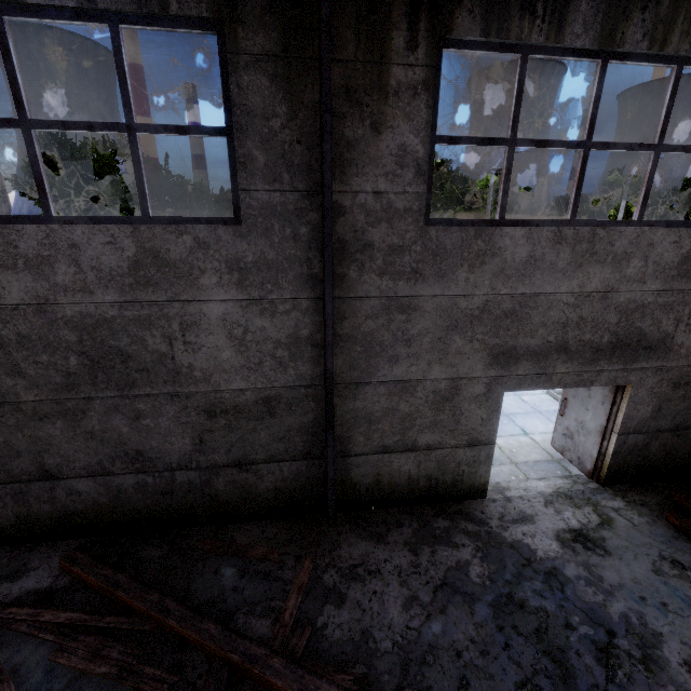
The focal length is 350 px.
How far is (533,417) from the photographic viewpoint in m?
9.41

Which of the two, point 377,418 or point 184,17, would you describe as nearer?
point 184,17

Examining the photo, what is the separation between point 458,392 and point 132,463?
5.21 metres

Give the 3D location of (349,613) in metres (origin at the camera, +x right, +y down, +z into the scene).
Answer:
(0.05, 3.52, 4.53)

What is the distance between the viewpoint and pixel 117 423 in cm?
503

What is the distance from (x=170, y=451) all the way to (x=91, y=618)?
6.94 ft

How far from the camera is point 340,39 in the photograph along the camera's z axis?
3.91 metres

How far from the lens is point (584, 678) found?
3889 mm

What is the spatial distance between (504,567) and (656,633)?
5.77 ft

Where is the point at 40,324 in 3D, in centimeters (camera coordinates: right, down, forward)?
(-394, -27, 446)

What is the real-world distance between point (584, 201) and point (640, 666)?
3884 centimetres

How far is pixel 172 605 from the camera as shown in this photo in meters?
4.40

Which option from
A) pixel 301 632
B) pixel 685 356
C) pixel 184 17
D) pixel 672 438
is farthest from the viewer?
pixel 672 438

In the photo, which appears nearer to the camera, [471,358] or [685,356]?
[471,358]

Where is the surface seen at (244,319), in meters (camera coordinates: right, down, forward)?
(-1.40, -0.37, 4.78)

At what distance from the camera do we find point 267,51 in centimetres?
385

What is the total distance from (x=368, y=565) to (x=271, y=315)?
397cm

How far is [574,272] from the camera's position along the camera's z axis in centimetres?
521

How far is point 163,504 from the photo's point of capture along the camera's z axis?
5.58 m

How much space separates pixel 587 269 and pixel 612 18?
9.92 feet

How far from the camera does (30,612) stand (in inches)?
175

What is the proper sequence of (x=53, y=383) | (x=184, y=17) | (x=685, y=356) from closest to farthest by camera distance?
(x=184, y=17) < (x=53, y=383) < (x=685, y=356)

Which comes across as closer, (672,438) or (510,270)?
(510,270)
